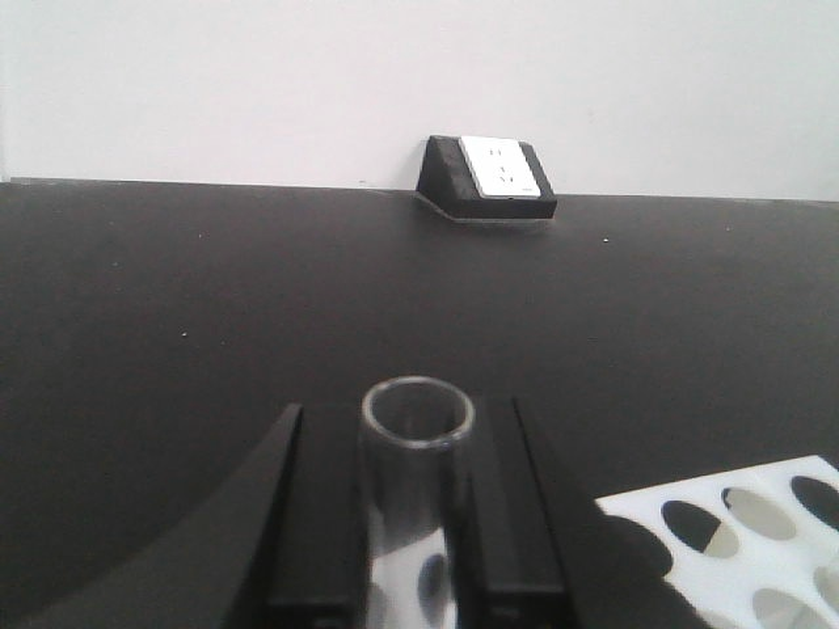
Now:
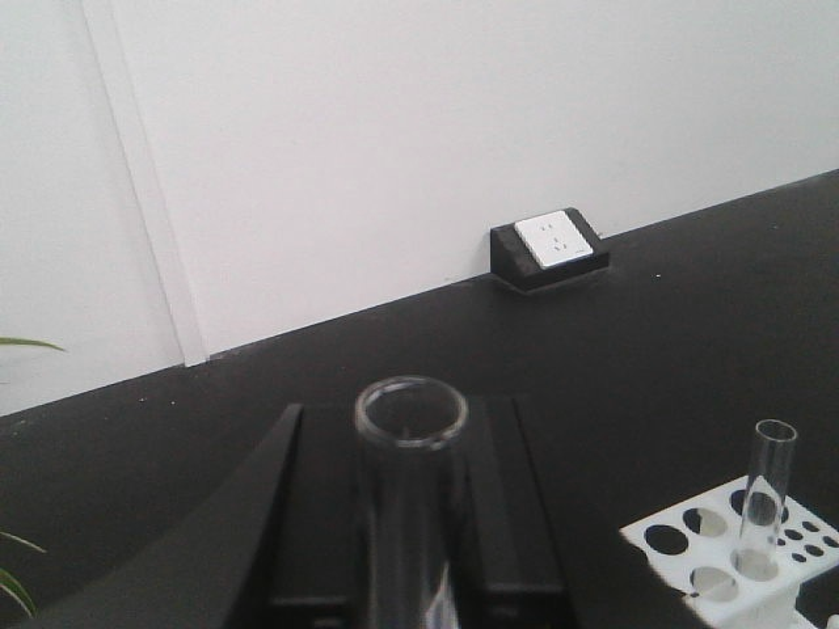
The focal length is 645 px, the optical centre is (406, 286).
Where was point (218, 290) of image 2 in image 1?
[43, 88]
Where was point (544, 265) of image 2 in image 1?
[484, 193]
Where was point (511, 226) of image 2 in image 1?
[456, 138]
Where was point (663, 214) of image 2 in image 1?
[614, 188]
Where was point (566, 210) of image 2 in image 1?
[520, 142]
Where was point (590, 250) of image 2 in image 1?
[538, 193]
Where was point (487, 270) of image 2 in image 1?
[412, 185]
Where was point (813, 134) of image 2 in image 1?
[774, 152]
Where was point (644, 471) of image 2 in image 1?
[589, 442]
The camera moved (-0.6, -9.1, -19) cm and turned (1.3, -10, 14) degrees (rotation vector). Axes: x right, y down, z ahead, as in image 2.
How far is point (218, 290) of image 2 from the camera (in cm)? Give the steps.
In image 1: (43, 88)
Lens distortion: small
Without the rotation = (43, 88) rotated by (-1.3, 10, -14) degrees = (149, 192)
Shift in y = 192 - 290 = -98 px
Pixels from centre = 192 - 286 = -94 px
Depth = (focal length · move down - pixels from centre · move ahead) / shift = (645 · (-9.1) - (-94) · (-19)) / (-98) = (-5869.5 - 1786) / (-98) = -7655.5 / (-98) = 78.1 cm
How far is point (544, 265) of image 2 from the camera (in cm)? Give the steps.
In image 1: (484, 193)
Lens distortion: small
Without the rotation = (484, 193) rotated by (-1.3, 10, -14) degrees = (576, 174)
Shift in y = 174 - 265 = -91 px
Pixels from centre = 174 - 286 = -112 px
Depth = (focal length · move down - pixels from centre · move ahead) / shift = (645 · (-9.1) - (-112) · (-19)) / (-91) = (-5869.5 - 2128) / (-91) = -7997.5 / (-91) = 87.9 cm
